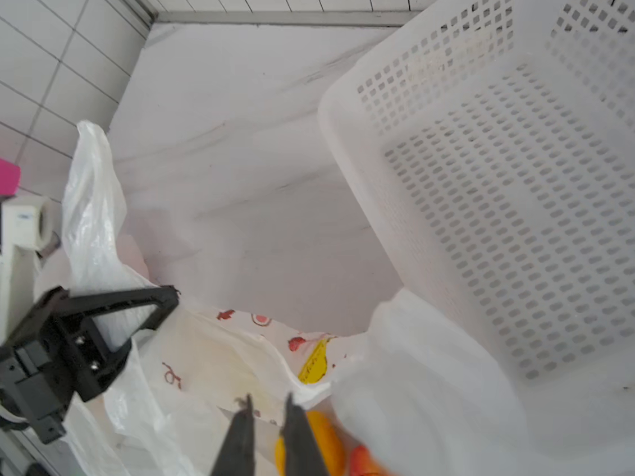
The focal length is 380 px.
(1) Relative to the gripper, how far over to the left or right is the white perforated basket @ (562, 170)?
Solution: right 29.2 cm
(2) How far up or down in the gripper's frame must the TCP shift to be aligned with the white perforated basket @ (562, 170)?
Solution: down 4.4 cm
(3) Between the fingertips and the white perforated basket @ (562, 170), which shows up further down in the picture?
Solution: the fingertips
